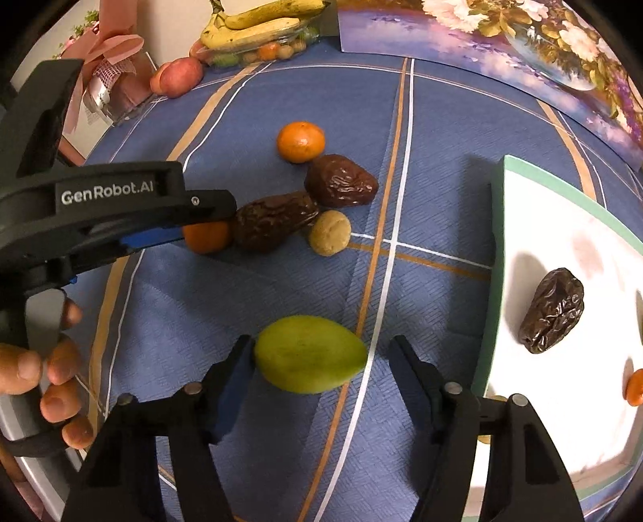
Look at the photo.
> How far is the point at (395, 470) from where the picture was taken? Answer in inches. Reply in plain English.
The point at (395, 470) is at a depth of 4.0 in.
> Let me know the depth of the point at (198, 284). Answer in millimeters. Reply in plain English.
The point at (198, 284) has a depth from the camera of 157 mm.
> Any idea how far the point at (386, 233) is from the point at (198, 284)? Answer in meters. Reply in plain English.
From the point at (386, 233) to the point at (198, 284) it is 0.129 m.
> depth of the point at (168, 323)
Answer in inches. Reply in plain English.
The point at (168, 323) lies at roughly 6.0 in from the camera.
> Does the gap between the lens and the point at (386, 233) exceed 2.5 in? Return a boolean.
true
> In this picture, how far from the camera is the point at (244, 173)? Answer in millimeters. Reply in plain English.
From the viewpoint of this photo, the point at (244, 173) is 181 mm away.
